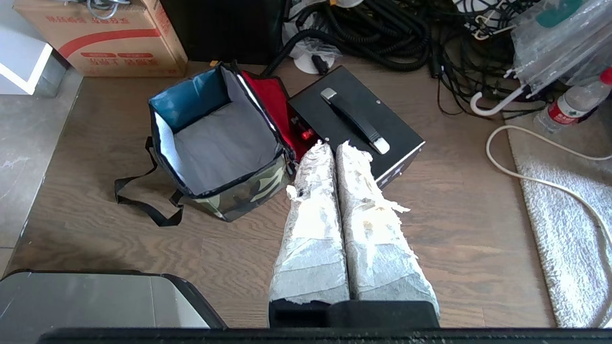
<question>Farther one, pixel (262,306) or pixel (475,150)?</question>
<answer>Pixel (475,150).</answer>
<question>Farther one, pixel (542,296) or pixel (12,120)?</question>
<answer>Pixel (12,120).</answer>
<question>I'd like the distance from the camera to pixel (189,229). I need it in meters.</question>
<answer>Around 0.724m.</answer>
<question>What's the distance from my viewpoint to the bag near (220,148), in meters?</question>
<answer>Around 0.797m.</answer>
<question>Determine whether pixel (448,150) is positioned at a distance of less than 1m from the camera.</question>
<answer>Yes.</answer>
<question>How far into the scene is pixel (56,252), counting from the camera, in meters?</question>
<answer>Around 0.709m.</answer>
